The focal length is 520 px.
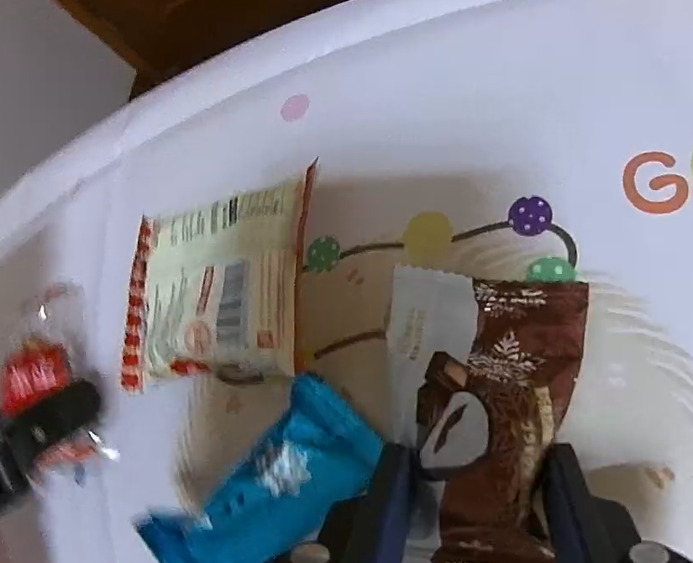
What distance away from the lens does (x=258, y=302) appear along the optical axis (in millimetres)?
152

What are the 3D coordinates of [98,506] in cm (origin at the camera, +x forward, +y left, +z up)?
(18.7, 11.2, -8.9)

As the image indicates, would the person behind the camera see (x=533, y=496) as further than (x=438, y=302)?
No

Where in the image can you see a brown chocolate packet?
(499, 410)

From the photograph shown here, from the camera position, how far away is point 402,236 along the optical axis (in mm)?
155

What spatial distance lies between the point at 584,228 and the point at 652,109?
0.047m

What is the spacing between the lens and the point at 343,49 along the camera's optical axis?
0.193 metres

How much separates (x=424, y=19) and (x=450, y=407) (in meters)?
0.147

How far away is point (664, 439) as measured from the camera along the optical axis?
105mm

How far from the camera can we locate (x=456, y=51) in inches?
6.64

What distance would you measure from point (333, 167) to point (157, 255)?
7.2 centimetres

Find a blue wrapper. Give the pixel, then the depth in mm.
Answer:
(272, 486), 129 mm

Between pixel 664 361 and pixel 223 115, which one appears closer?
pixel 664 361

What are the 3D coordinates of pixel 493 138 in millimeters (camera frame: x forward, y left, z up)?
(151, -44, 45)

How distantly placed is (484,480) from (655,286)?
2.67 inches

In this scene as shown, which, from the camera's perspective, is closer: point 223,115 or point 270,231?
point 270,231

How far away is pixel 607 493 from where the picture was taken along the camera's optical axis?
0.353 ft

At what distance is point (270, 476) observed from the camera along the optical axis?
13.1 centimetres

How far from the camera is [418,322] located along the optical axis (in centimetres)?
12.9
